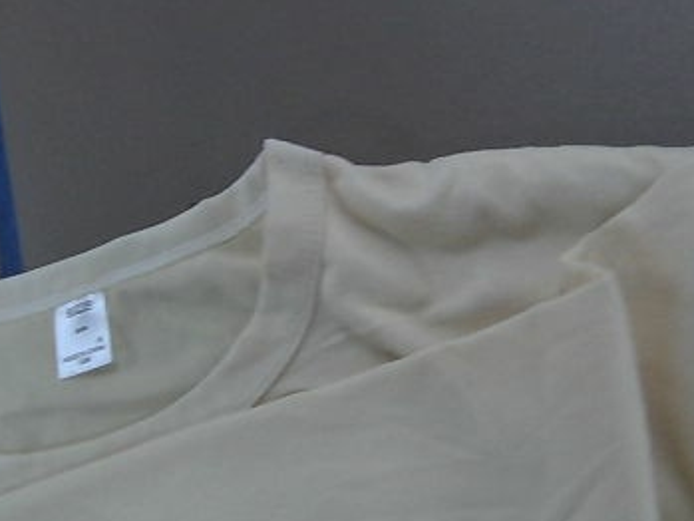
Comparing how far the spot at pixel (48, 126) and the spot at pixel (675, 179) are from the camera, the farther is the spot at pixel (48, 126).
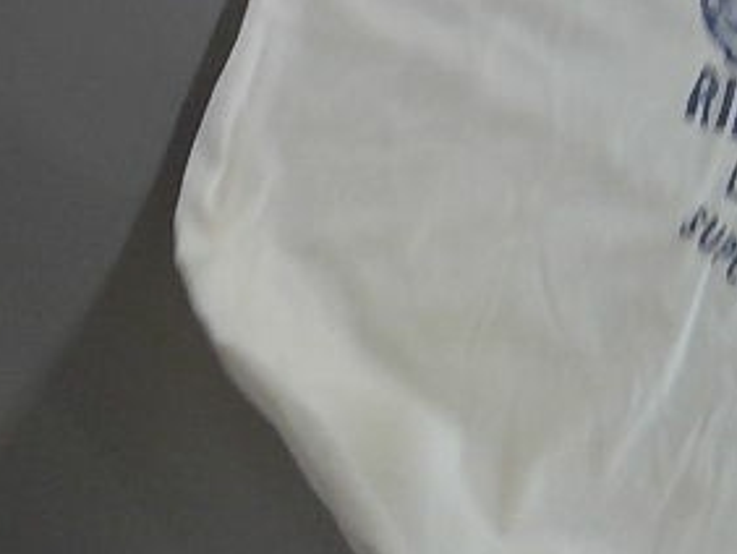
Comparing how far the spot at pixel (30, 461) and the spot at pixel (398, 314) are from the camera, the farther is the spot at pixel (398, 314).
